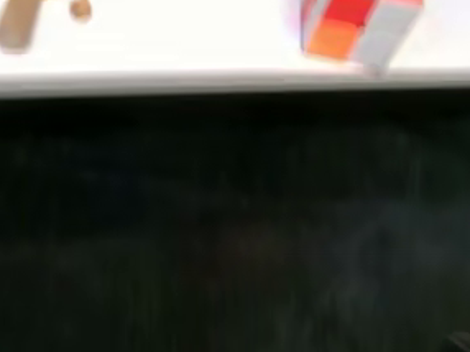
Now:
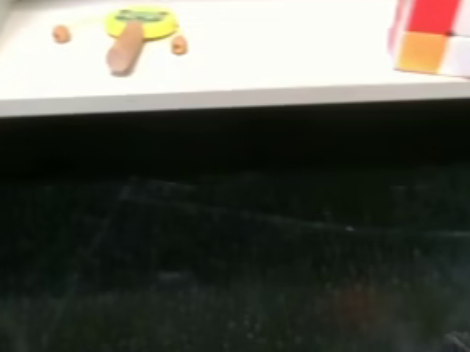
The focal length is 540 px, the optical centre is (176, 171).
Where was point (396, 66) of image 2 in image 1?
[304, 47]
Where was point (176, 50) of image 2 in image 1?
[78, 14]
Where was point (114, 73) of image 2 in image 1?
[7, 49]
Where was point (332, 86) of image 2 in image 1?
[241, 73]
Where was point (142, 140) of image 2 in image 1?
hidden
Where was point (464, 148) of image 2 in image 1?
[354, 106]
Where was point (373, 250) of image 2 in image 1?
[265, 223]
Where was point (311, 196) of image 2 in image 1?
[210, 160]
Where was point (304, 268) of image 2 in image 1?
[201, 245]
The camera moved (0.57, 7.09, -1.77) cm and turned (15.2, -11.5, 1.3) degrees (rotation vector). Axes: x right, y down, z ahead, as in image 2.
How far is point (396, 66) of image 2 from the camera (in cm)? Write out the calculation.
Same point in image 1: (304, 47)
Lens distortion: small
Without the rotation = (304, 47) rotated by (-15.2, 11.5, -1.3) degrees = (420, 185)
Parallax in y = 185 - 66 = 119 px
Pixels from centre = 185 - 171 = 14 px
Depth = (focal length · move down - pixels from centre · move ahead) / parallax = (540 · 7.09 - 14 · (-1.77)) / 119 = (3828.6 - (-24.78)) / 119 = 3853.38 / 119 = 32.4 cm
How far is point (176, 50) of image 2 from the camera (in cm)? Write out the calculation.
Same point in image 1: (78, 14)
Lens distortion: small
Without the rotation = (78, 14) rotated by (-15.2, 11.5, -1.3) degrees = (188, 164)
Parallax in y = 164 - 50 = 114 px
Pixels from centre = 164 - 171 = -7 px
Depth = (focal length · move down - pixels from centre · move ahead) / parallax = (540 · 7.09 - (-7) · (-1.77)) / 114 = (3828.6 - 12.39) / 114 = 3816.21 / 114 = 33.5 cm
